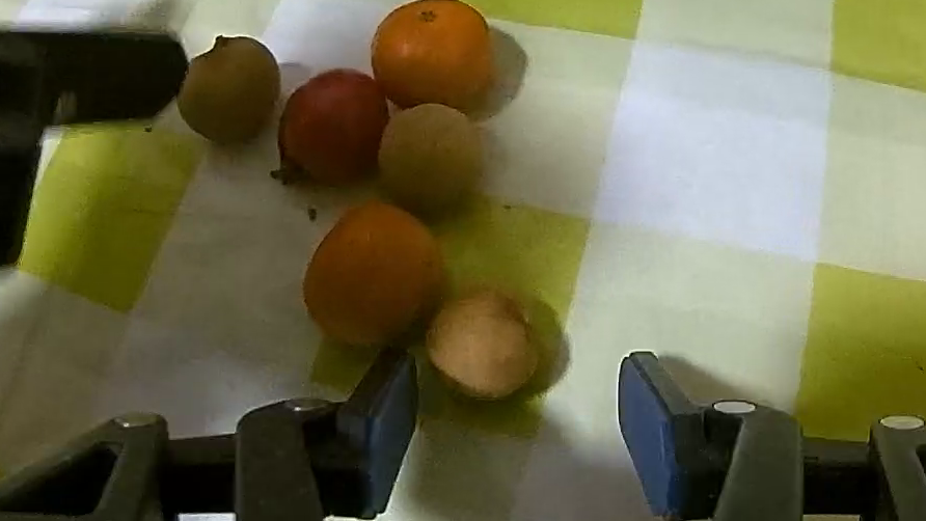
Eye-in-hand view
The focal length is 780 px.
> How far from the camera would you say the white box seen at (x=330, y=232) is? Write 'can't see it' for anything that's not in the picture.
can't see it
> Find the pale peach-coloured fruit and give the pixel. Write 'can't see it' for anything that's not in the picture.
(x=481, y=344)
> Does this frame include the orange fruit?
yes
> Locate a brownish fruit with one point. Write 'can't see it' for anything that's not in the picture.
(x=232, y=89)
